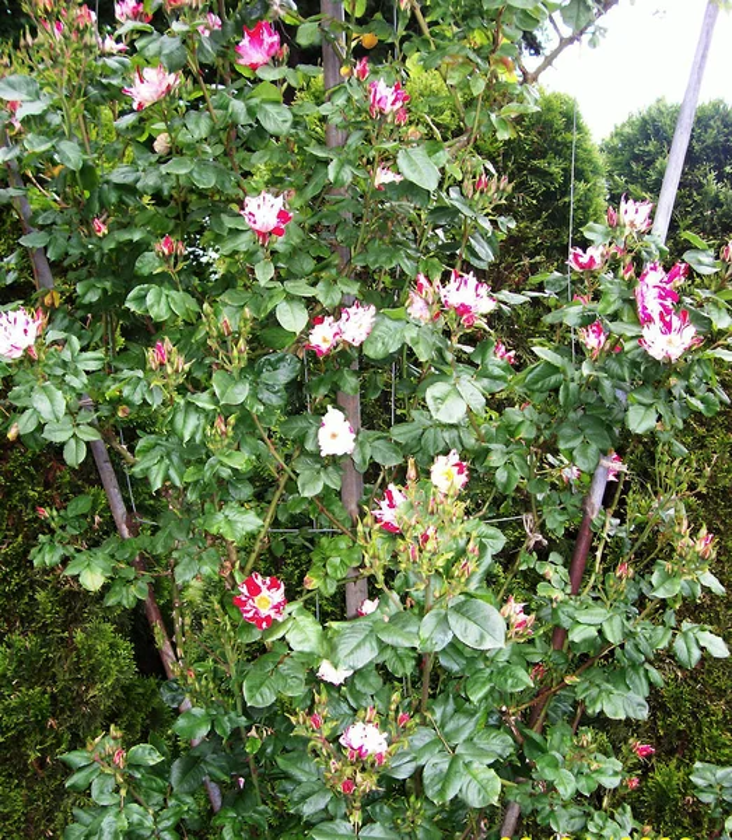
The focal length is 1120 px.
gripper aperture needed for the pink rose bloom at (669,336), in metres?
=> Approximately 0.070 metres
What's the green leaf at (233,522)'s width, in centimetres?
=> Approximately 4.9 centimetres
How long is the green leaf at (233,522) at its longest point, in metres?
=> Approximately 0.076 metres
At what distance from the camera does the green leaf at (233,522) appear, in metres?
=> Approximately 1.405 metres
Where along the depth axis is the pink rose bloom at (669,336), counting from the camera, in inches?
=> Approximately 53.7 inches
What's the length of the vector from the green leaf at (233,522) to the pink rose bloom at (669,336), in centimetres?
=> Approximately 58.7 centimetres
